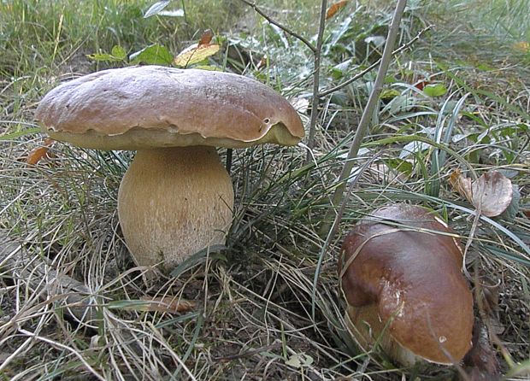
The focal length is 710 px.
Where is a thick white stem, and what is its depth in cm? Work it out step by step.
Pixel: (174, 204)
Opposite edges: (135, 260), (214, 148)
Size in the image = sqrt((214 - 135)**2 + (260 - 148)**2) = 137 px
Real size ~ 9.5 cm
Depth = focal length * real size / size in the image = 710 * 9.5 / 137 = 49.2 cm
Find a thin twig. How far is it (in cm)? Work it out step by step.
Pixel: (374, 64)
Opposite edges: (320, 96), (432, 27)
Size in the image = sqrt((432 - 320)**2 + (96 - 27)**2) = 132 px
Real size ~ 9.7 cm
Depth = focal length * real size / size in the image = 710 * 9.7 / 132 = 52.2 cm
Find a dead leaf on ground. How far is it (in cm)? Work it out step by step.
Pixel: (485, 191)
Opposite edges: (449, 179), (511, 200)
Size in the image = sqrt((511 - 449)**2 + (200 - 179)**2) = 65 px
Real size ~ 4.6 cm
Depth = focal length * real size / size in the image = 710 * 4.6 / 65 = 50.2 cm
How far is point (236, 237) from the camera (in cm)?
50.8
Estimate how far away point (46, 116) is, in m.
0.435
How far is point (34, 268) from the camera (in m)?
0.472
